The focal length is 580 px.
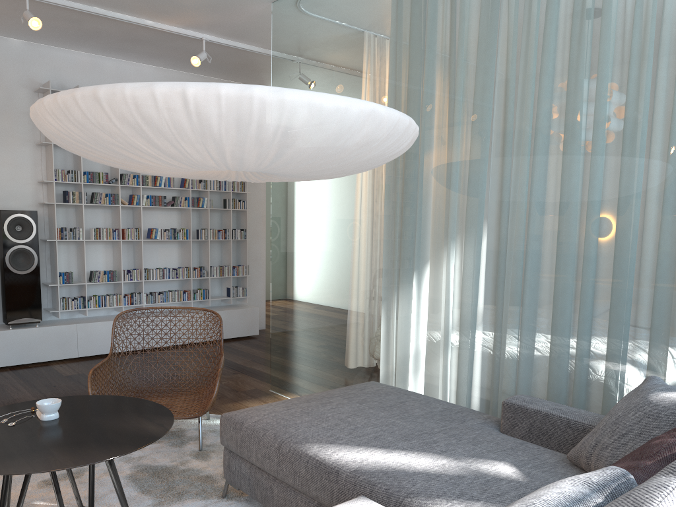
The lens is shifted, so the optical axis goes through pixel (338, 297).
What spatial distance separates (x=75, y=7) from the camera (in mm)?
4151

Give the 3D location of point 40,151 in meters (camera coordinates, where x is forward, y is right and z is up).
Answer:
(5.23, -2.67, 1.31)

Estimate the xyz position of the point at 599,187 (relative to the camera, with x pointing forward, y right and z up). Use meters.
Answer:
(2.41, 1.08, 0.45)

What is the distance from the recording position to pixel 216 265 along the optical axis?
6489 mm

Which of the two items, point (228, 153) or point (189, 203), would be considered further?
point (189, 203)

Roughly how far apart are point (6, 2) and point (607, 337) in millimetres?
4517

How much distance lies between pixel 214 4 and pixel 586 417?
12.0ft

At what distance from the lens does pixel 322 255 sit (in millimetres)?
3831

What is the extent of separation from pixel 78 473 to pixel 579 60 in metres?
2.99

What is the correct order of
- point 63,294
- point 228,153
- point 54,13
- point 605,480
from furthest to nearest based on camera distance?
point 63,294 → point 54,13 → point 228,153 → point 605,480

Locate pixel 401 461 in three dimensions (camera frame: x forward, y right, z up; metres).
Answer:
(2.04, 0.22, -0.58)

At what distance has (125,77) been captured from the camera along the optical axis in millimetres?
5641

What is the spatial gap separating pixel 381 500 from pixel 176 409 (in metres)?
1.81

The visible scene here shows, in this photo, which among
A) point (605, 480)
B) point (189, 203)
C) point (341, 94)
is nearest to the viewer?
point (605, 480)

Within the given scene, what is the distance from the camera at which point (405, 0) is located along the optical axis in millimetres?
3143

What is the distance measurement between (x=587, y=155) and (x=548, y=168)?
179 mm

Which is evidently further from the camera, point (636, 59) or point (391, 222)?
point (391, 222)

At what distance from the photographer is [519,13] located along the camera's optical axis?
2632 mm

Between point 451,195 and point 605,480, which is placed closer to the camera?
point 605,480

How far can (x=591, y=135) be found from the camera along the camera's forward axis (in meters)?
2.42

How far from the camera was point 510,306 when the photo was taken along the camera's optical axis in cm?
277

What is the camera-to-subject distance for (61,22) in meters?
4.56

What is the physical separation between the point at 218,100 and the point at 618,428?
1595 millimetres
